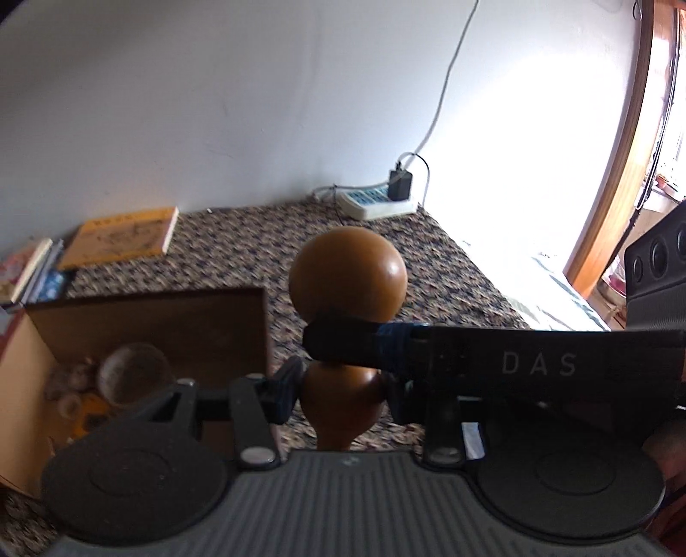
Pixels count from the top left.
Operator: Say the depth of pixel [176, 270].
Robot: Looks like 474 mm.
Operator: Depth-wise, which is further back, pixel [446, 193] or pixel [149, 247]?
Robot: Pixel [446, 193] is farther.
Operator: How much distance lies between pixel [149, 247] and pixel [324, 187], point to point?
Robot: Somewhere around 374 mm.
